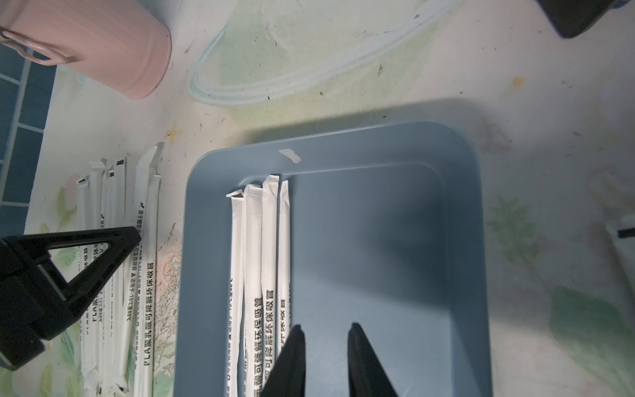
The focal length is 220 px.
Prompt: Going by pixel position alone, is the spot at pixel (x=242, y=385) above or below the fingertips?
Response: below

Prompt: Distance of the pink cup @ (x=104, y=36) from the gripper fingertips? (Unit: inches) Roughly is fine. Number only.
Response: 12

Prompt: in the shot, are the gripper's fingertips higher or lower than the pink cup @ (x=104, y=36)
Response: lower

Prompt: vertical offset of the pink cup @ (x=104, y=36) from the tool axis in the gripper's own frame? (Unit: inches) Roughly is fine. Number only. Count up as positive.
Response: 5

